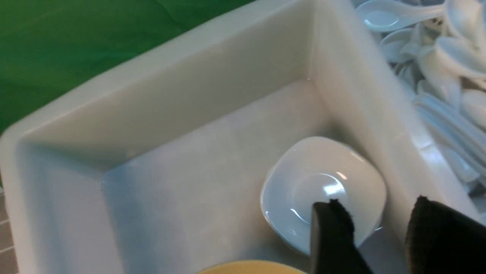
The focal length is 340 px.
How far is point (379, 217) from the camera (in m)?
0.375
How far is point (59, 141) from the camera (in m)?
0.407
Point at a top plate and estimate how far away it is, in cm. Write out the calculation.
Pixel: (303, 182)
Edges: (283, 238), (364, 158)
Size in pixels = sqrt((364 - 283)**2 + (238 - 158)**2) = 114 px
Actual size ~ 12.9 cm
Depth = focal length * actual size / size in pixels = 340 * 12.9 / 114 = 38.5 cm
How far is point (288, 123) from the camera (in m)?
0.474
